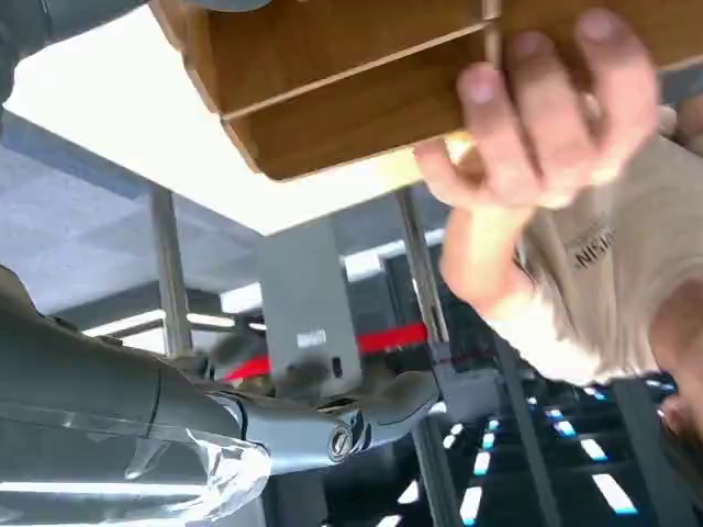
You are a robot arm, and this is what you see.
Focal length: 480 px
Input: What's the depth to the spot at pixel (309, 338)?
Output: 109.0 centimetres from the camera.
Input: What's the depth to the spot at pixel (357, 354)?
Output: 106.8 centimetres from the camera.
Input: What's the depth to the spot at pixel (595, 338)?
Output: 71.6 centimetres from the camera.
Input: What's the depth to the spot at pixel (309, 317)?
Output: 110.7 centimetres from the camera.
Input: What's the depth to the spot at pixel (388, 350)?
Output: 131.1 centimetres from the camera.
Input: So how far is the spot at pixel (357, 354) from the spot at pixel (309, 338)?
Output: Roughly 11.6 centimetres in a straight line.
